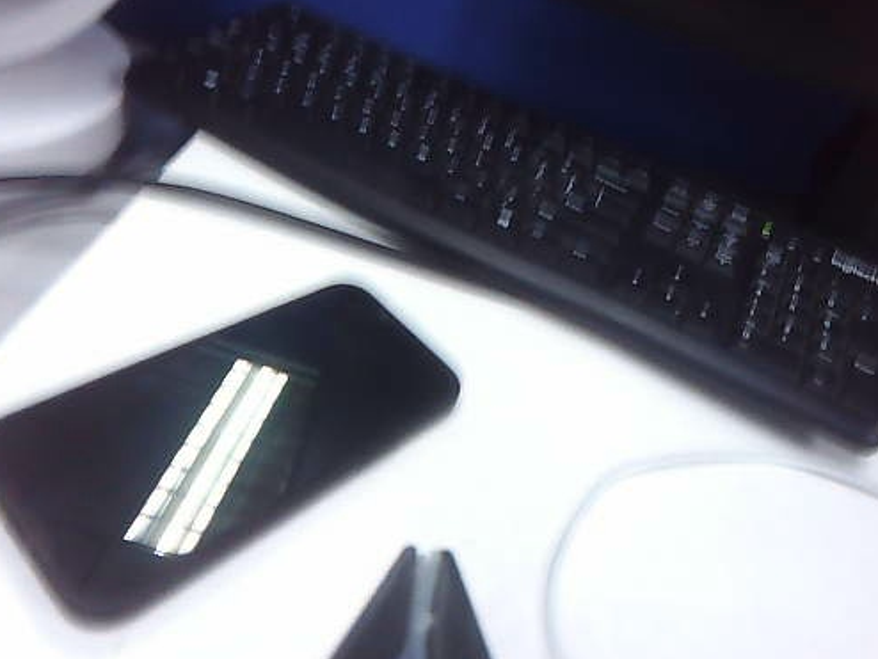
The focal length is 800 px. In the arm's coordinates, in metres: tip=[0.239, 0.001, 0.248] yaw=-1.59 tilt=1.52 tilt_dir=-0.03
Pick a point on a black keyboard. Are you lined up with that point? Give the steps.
Black keyboard: at (544, 190)
Going straight down, the gripper lands: below the picture
Gap right in the picture ≈ 0.063 m
Gap up in the picture ≈ 0.340 m
Picture right, in the arm's axes = (cos(yaw), sin(yaw)) = (cos(-1.59), sin(-1.59)) = (-0.019, -1.000)
Picture up, in the arm's axes = (-sin(yaw), cos(yaw)) = (1.000, -0.019)
Move = gap right * picture right + gap up * picture up = 0.063 * (-0.019, -1.000) + 0.340 * (1.000, -0.019) = (0.339, -0.069) m
Target = tip + move = (0.239, 0.001) + (0.339, -0.069) = (0.578, -0.068) m
Length of the move = sqrt(0.339^2 + (-0.069)^2) = 0.346 m
Lined up (within 0.02 m)? 0.346 >= 0.02, so no
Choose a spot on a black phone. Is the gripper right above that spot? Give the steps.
Black phone: at (208, 432)
Going straight down, the gripper lands: below the picture
Gap right in the picture ≈ -0.058 m
Gap up in the picture ≈ 0.147 m
Picture right, in the arm's axes = (cos(yaw), sin(yaw)) = (cos(-1.59), sin(-1.59)) = (-0.019, -1.000)
Picture up, in the arm's axes = (-sin(yaw), cos(yaw)) = (1.000, -0.019)
Move = gap right * picture right + gap up * picture up = -0.058 * (-0.019, -1.000) + 0.147 * (1.000, -0.019) = (0.148, 0.055) m
Target = tip + move = (0.239, 0.001) + (0.148, 0.055) = (0.387, 0.056) m
Length of the move = sqrt(0.148^2 + 0.055^2) = 0.158 m
Lined up (within 0.02 m)? 0.158 >= 0.02, so no
